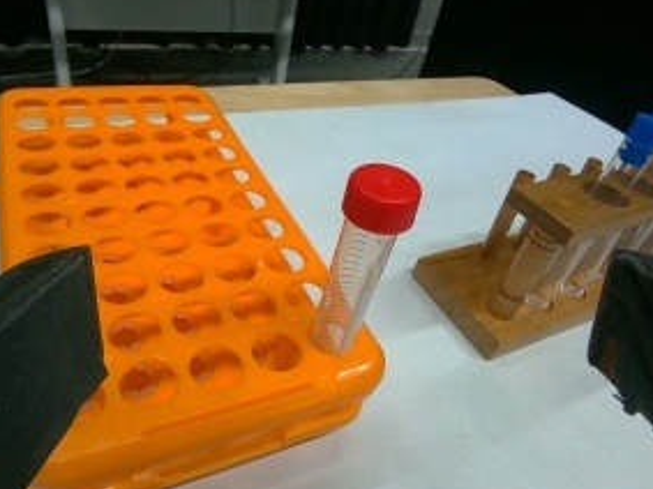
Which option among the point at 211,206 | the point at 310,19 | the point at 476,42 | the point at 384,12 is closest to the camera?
the point at 211,206

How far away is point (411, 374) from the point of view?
0.245 m

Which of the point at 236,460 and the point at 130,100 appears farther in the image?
the point at 130,100

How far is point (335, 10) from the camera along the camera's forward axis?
229.6cm

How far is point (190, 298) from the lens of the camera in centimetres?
19.0

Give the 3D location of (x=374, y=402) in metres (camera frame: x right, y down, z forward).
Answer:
(0.022, 0.072, 0.228)

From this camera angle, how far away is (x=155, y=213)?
22.7cm

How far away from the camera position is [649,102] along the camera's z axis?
3.379 ft

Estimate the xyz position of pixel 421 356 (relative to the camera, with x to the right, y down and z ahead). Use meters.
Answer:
(0.047, 0.057, 0.256)

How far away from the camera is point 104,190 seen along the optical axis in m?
0.232

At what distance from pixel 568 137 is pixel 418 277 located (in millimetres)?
328

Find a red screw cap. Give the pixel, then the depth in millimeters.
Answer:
(381, 199), 137 millimeters

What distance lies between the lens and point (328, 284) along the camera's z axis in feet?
0.548

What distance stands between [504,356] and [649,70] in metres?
1.010

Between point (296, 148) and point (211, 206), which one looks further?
point (296, 148)

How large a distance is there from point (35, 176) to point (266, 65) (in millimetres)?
2077

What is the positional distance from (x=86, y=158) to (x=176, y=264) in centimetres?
9.1

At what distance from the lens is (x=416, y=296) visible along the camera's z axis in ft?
0.951
